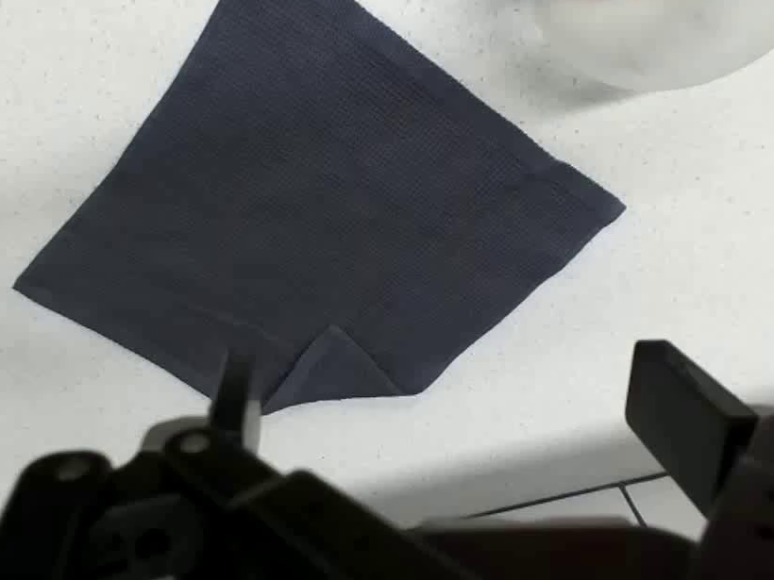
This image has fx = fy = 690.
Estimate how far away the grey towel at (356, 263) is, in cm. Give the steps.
Real span ≈ 33.2 cm
Edge pixels: (148, 118), (471, 343)
Span in the image = √((471 − 148)² + (343 − 118)²) = 394 px
Distance from the camera = focal length × real span / span in the image = 690 × 33.2 / 394 = 58.1 cm
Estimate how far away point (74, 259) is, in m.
0.569
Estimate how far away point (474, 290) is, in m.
0.591
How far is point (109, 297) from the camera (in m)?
0.586
